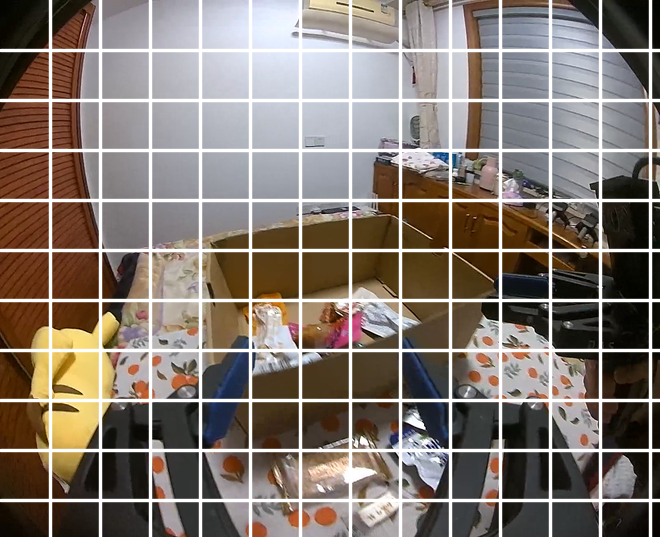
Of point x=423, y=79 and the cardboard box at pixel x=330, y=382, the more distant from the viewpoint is point x=423, y=79.
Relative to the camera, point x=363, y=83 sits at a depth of 175.9 cm.
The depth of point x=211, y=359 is 16.8 cm.
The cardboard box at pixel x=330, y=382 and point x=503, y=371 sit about 27.2 cm from each other.
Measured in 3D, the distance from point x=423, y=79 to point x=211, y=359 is 237.8 cm.
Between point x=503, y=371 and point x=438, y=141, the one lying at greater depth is point x=438, y=141.
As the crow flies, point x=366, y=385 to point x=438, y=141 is 223.7 cm.
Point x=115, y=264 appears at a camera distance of 167.7 cm.
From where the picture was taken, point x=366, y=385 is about 23.1 cm away.
